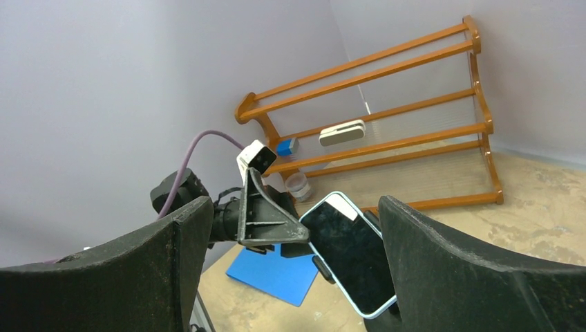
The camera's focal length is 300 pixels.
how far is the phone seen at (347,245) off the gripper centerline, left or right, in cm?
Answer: right 5.9
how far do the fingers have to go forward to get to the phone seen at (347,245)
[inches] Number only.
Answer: 2.8
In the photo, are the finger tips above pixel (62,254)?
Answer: yes
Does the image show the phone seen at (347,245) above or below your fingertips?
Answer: below
